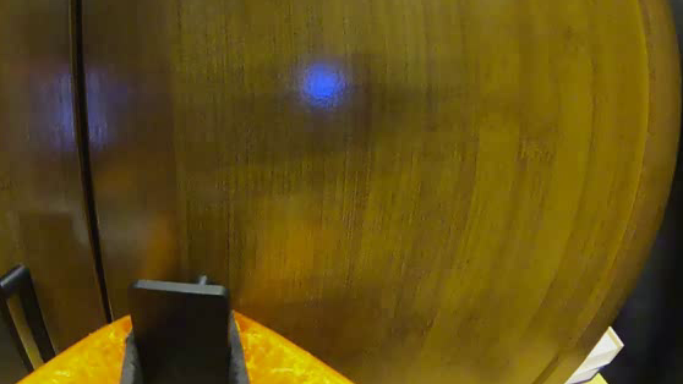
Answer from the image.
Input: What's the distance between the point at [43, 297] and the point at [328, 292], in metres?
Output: 0.126 m
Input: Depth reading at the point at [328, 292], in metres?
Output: 0.155 m
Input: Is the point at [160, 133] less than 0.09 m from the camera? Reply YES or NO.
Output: NO
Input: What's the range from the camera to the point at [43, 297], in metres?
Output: 0.133 m
